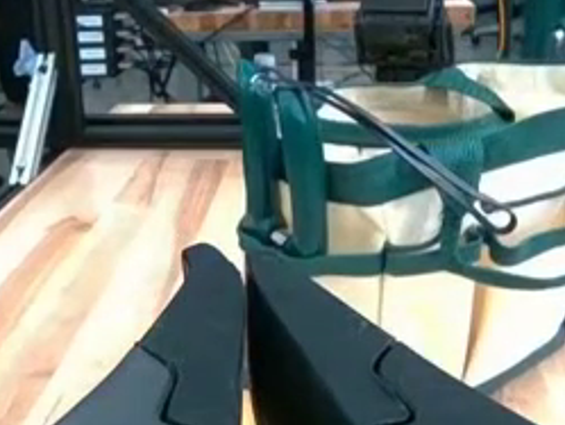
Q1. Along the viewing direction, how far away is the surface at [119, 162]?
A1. 75.5cm

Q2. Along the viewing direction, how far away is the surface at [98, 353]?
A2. 43.7cm

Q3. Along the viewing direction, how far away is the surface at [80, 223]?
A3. 61.2cm

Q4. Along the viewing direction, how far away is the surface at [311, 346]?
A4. 7.7cm

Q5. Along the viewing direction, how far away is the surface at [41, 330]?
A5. 45.7cm

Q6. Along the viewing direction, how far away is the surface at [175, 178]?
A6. 70.8cm

